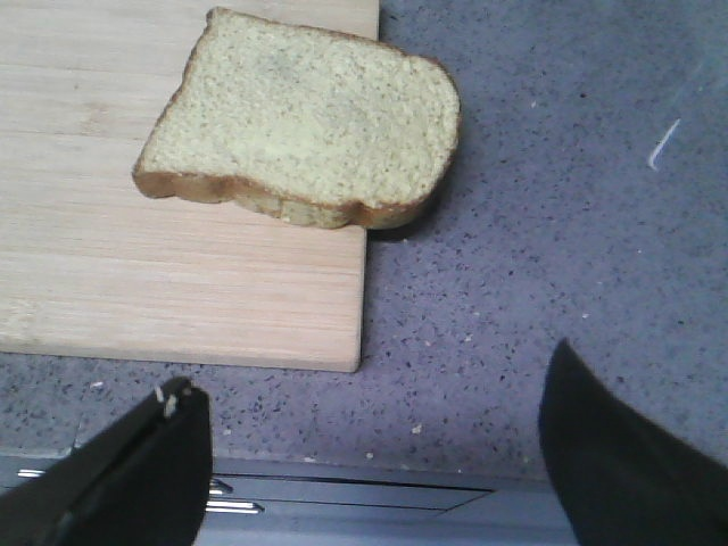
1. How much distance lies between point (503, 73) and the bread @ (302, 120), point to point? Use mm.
139 mm
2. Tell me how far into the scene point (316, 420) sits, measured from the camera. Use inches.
9.4 in
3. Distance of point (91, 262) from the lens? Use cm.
25.3 cm
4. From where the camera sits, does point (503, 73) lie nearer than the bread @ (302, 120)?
nope
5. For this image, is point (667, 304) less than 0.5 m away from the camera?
yep
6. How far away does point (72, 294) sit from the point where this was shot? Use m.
0.245 m
